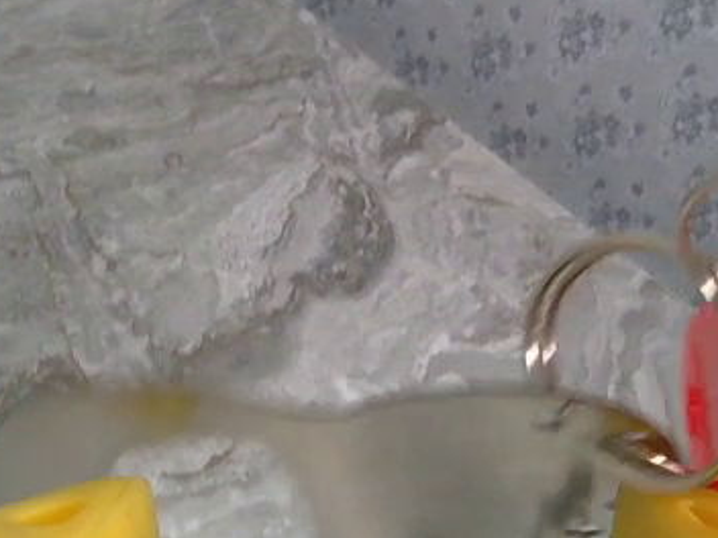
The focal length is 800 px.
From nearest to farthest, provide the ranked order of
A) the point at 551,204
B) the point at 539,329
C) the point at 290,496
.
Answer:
the point at 290,496
the point at 539,329
the point at 551,204

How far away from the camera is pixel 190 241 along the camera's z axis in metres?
0.497

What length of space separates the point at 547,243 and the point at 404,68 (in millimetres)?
249

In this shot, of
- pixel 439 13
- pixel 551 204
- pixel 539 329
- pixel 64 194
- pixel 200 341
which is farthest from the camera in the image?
pixel 439 13

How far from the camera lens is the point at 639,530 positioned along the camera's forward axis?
8.7 cm

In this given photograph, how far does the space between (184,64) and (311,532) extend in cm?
36.0

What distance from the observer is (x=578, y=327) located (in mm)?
572

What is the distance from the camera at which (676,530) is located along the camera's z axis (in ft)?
0.256

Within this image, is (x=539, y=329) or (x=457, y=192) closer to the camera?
(x=539, y=329)

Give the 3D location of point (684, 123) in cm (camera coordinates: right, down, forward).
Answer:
(26.4, -11.8, 63.7)

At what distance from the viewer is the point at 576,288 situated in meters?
0.597

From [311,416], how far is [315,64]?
1.065 feet

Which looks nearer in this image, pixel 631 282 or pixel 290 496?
pixel 290 496

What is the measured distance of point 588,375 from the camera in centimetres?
54.7

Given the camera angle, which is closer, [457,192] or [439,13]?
[457,192]

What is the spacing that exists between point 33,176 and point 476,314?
0.971 feet

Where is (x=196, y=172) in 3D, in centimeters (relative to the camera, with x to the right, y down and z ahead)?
(-10.8, -6.5, 53.5)

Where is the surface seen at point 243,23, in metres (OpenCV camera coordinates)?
(-0.096, -0.205, 0.656)

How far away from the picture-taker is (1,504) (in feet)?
1.205

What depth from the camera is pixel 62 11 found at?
588 millimetres

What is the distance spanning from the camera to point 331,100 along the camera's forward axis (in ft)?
2.082

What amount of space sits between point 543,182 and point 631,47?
153 mm

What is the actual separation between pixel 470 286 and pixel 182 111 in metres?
0.238
